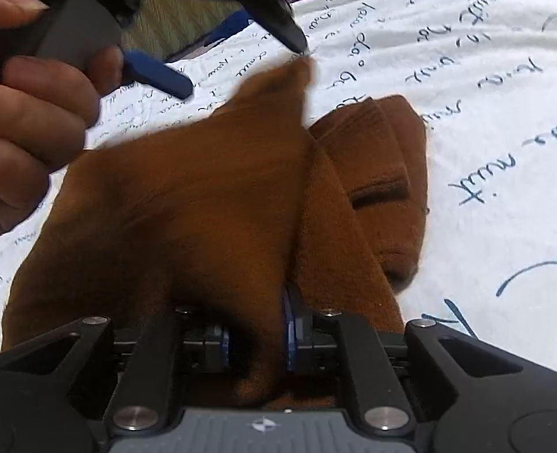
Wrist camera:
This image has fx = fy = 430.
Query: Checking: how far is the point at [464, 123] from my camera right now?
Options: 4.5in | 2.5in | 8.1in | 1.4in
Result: 8.1in
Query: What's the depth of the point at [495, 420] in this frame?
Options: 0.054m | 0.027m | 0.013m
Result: 0.054m
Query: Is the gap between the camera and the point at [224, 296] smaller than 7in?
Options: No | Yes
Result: Yes
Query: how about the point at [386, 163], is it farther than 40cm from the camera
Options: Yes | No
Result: No
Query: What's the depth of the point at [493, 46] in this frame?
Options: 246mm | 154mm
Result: 246mm
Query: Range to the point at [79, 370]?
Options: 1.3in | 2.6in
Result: 2.6in
